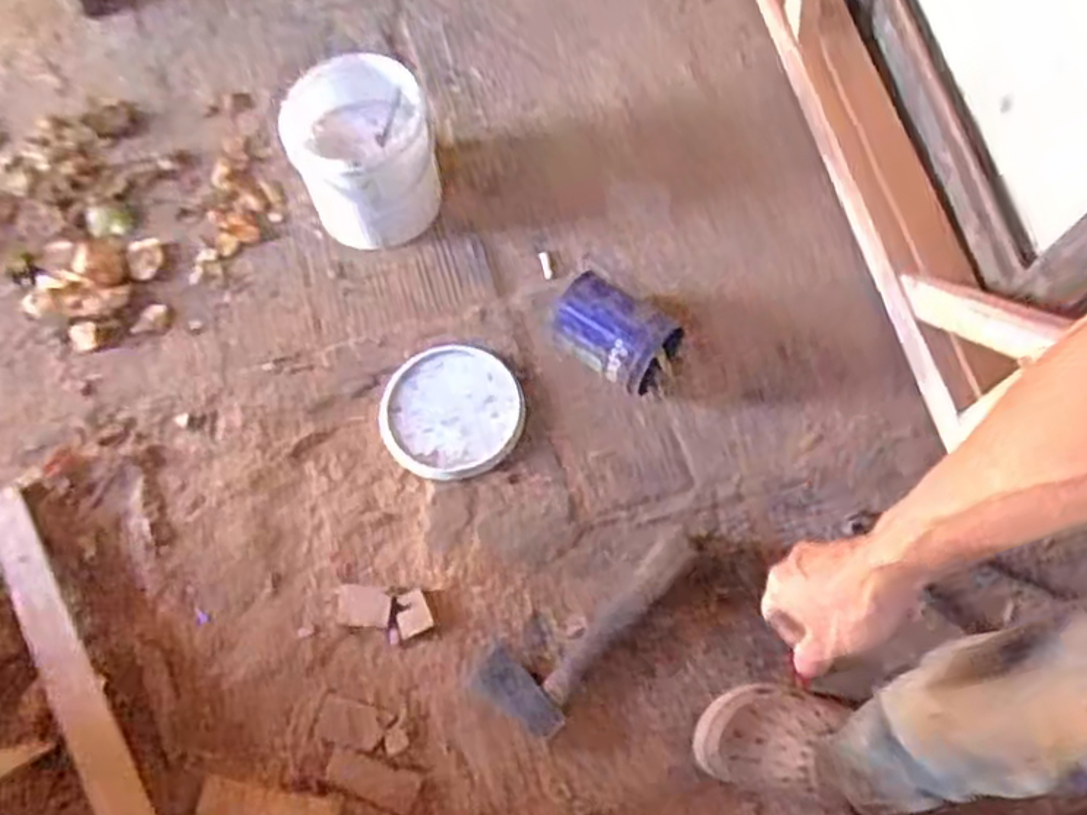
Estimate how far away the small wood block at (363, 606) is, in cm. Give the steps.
Edges: (335, 605), (392, 605)
Actual size ~ 7.1 cm
Apparent size = 392 - 335 = 57 px
Focal length ~ 970 px
Distance from the camera = focal length * actual size / apparent size = 970 * 7.1 / 57 = 120.8 cm
